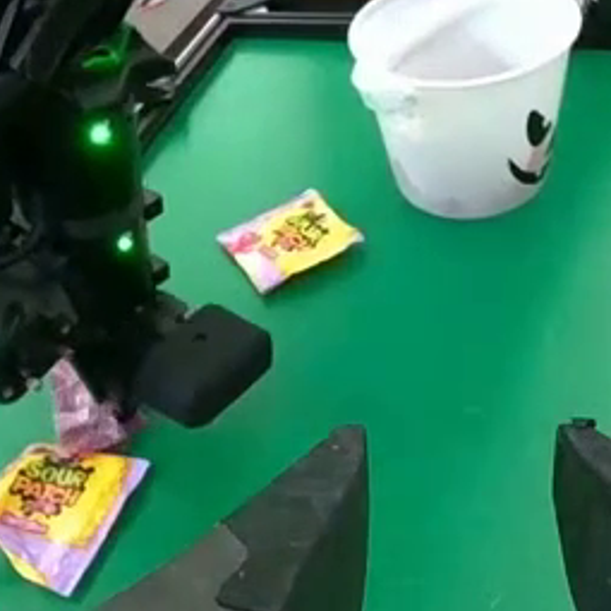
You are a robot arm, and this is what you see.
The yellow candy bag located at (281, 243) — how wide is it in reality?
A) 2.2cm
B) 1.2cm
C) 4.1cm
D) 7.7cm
D) 7.7cm
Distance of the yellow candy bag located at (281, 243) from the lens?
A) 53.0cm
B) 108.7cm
A) 53.0cm
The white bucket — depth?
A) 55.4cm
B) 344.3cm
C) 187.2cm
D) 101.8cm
A) 55.4cm
